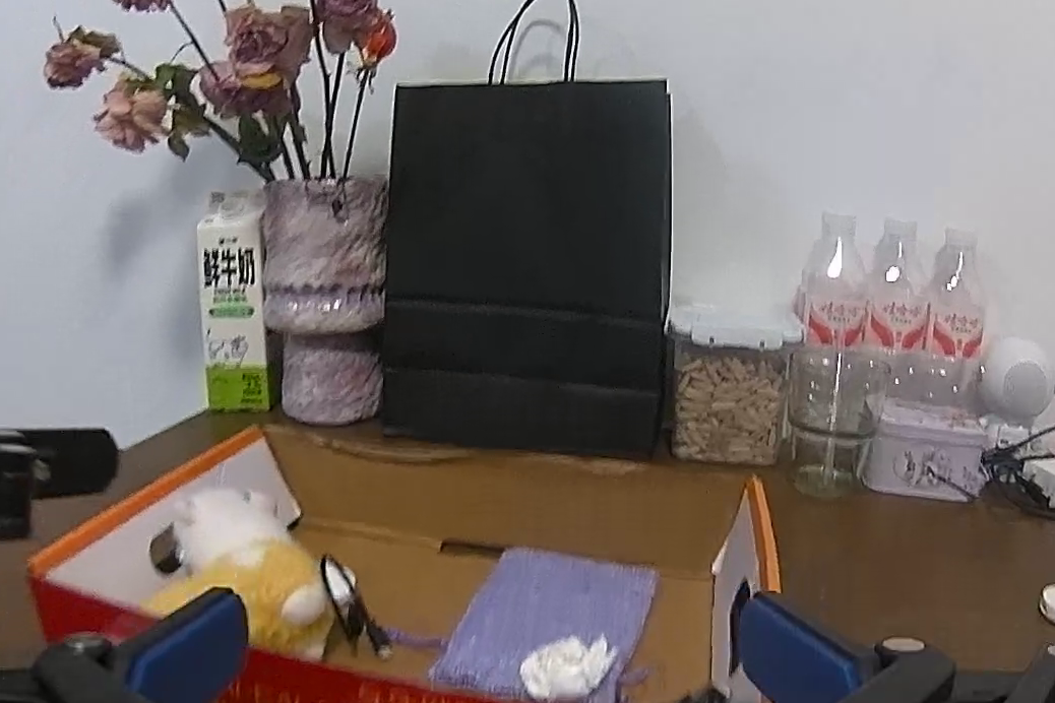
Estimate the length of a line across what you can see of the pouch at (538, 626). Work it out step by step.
Physical span ≈ 9.6 cm
Edges: (464, 614), (637, 642)
Span in the image = √((637 − 464)² + (642 − 614)²) = 175 px
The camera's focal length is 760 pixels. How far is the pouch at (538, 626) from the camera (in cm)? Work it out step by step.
Depth = focal length × physical span ÷ span in the image = 760 × 9.6 ÷ 175 = 41.7 cm
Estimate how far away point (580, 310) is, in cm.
64.3
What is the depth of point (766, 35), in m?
0.627
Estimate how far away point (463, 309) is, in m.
0.675
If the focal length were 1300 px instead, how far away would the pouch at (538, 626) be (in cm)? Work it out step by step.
Depth = focal length × physical span ÷ span in the image = 1300 × 9.6 ÷ 175 = 71.3 cm
